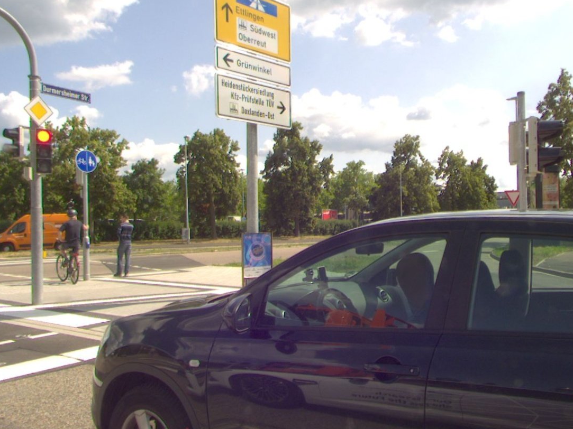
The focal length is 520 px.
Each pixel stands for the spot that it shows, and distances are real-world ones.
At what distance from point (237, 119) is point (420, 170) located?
190ft

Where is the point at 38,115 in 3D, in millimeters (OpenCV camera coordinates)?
(-4637, -1789, 10203)

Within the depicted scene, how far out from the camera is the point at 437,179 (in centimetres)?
7209

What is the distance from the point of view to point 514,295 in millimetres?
2745

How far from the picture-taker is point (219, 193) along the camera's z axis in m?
47.7

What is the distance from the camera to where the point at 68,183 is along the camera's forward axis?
39507 millimetres

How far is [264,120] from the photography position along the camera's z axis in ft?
34.8

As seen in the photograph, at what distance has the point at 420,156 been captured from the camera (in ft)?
219

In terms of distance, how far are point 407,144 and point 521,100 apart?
197ft

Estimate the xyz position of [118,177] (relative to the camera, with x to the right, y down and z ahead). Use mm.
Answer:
(-12763, -2703, 40828)

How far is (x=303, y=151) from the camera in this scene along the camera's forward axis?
52.2m

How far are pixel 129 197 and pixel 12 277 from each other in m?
28.9

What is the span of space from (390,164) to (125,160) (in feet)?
122

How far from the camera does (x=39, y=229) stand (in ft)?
114

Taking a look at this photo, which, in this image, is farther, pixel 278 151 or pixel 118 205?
pixel 278 151

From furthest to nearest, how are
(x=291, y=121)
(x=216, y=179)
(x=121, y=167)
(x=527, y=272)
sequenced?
(x=216, y=179)
(x=121, y=167)
(x=291, y=121)
(x=527, y=272)

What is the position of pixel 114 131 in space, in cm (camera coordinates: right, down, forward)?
(-1380, -642, 4322)

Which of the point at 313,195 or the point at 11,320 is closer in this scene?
the point at 11,320

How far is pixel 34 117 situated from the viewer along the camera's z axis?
10139 millimetres

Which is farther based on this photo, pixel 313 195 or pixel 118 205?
pixel 313 195

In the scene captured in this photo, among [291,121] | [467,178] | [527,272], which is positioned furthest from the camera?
[467,178]

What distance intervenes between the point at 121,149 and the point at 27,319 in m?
36.5

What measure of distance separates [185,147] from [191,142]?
965 millimetres
